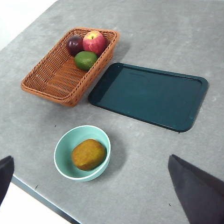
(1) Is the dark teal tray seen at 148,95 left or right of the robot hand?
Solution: Hmm, right.
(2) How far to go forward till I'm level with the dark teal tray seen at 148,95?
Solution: 400 millimeters or so.
